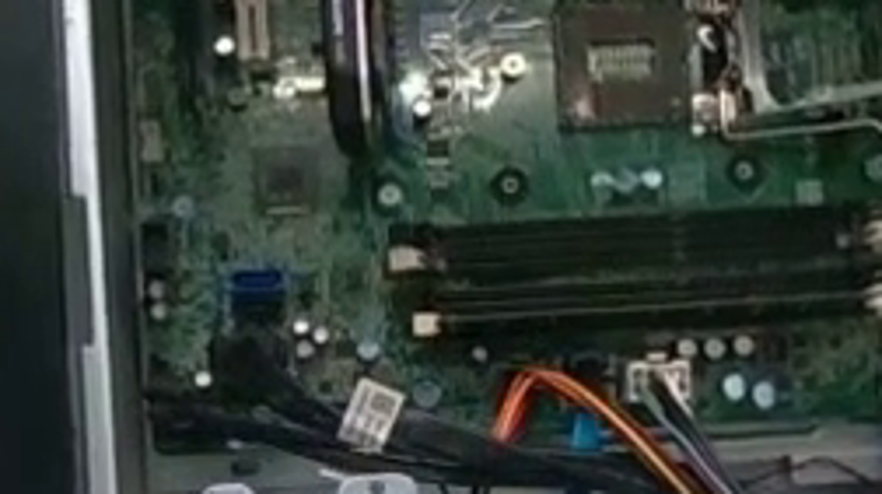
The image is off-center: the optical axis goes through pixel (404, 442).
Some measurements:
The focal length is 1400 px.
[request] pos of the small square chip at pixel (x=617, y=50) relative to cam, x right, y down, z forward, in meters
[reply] (0.068, -0.125, 0.443)
